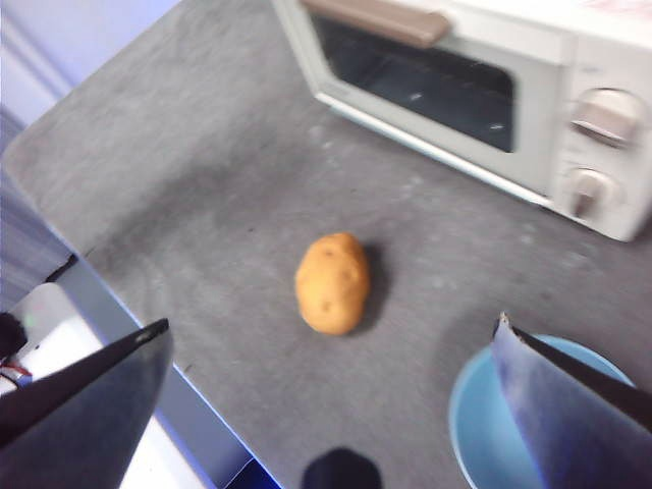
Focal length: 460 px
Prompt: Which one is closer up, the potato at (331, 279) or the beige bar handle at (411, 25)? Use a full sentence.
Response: When the potato at (331, 279) and the beige bar handle at (411, 25) are compared by distance to the camera, the closer is the beige bar handle.

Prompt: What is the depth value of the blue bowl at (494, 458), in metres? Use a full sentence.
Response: The estimated depth of the blue bowl at (494, 458) from the camera is 0.088 m.

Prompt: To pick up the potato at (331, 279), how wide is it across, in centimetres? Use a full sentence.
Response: The width across the potato at (331, 279) works out to 6.5 cm.

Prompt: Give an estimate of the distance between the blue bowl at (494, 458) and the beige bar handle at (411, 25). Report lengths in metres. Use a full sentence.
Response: The estimated distance from the beige bar handle at (411, 25) to the blue bowl at (494, 458) is 0.289 m.

